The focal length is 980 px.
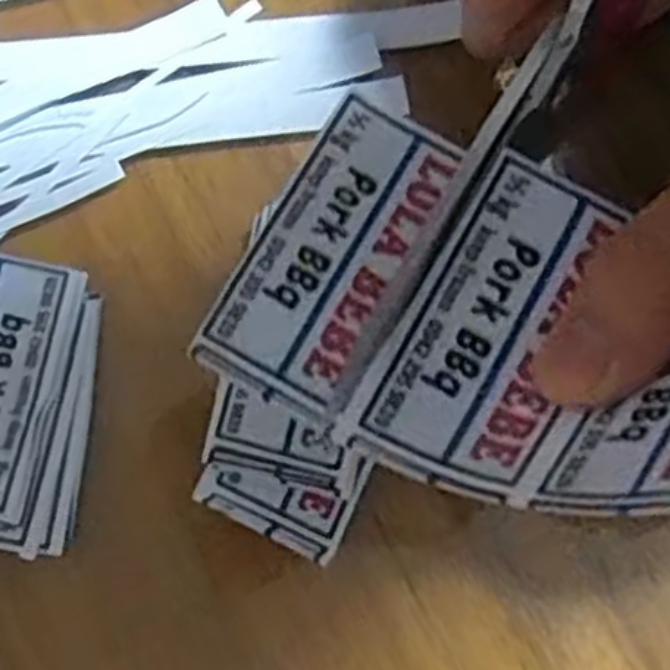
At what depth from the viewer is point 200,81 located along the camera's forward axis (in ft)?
0.966

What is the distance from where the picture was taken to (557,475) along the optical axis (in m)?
0.193

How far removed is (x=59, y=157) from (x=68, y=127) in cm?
1.0

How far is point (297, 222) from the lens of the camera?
0.729 feet

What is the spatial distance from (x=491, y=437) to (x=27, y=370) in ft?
0.438

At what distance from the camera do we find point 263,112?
0.967 ft

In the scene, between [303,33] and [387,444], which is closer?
[387,444]

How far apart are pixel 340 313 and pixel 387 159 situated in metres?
0.040

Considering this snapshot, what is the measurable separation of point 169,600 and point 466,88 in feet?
0.569

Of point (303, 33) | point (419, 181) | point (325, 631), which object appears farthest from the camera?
point (303, 33)

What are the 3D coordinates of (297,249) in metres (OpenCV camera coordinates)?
(-0.009, -0.019, 0.220)

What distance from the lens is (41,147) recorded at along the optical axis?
0.285 metres

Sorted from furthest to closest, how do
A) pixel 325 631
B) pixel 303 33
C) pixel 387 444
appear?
pixel 303 33 > pixel 325 631 > pixel 387 444

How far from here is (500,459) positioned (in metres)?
0.203

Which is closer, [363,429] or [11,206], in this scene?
[363,429]

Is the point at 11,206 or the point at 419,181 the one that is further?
the point at 11,206

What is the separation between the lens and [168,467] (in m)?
0.279

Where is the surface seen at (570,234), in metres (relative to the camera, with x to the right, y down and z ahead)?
(0.051, -0.022, 0.219)

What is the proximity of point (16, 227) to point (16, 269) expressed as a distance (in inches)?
0.63

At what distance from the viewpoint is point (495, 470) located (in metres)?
0.201

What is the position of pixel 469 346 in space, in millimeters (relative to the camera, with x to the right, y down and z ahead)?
(29, 2, 216)

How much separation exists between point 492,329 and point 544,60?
0.202ft

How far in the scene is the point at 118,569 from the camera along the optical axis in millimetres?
270
